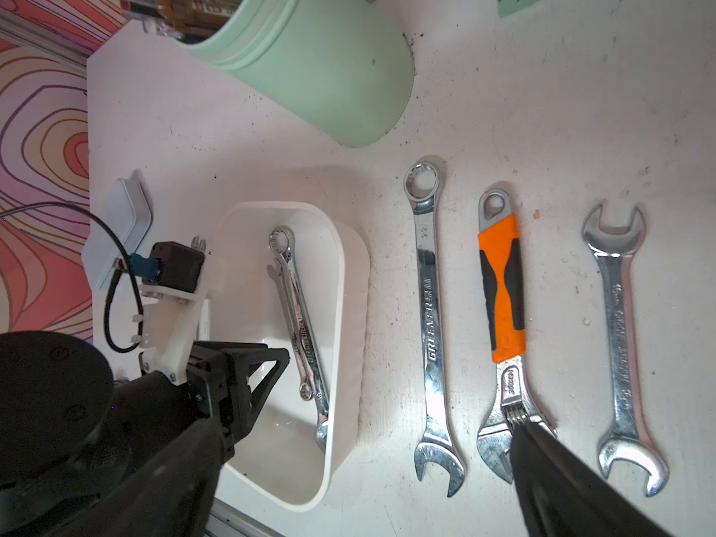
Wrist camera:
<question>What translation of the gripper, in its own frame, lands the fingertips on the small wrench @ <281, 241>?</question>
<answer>110 mm to the left; 40 mm down; 256 mm forward</answer>
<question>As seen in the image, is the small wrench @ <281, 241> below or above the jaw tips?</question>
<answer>above</answer>
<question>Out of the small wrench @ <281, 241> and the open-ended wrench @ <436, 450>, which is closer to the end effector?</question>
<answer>open-ended wrench</answer>
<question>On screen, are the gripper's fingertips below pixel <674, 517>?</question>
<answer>no</answer>
